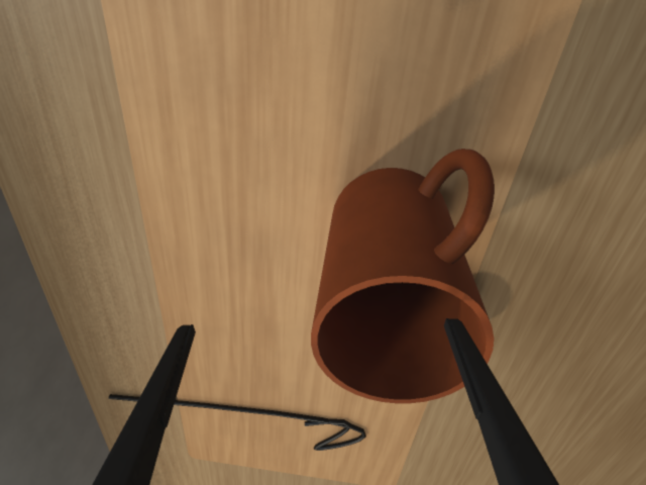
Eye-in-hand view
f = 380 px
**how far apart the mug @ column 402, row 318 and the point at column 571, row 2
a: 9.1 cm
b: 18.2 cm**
b

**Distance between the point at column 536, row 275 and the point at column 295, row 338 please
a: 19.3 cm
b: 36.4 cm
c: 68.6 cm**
a

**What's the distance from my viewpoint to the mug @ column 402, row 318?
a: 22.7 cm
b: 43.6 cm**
a

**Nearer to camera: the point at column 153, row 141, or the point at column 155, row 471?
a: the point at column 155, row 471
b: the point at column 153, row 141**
b

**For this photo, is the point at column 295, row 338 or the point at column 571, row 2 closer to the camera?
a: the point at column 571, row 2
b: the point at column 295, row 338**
a

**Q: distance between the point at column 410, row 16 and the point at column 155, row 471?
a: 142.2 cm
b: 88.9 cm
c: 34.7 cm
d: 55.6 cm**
d

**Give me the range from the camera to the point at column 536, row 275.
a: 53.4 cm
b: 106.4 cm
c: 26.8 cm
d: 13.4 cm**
c

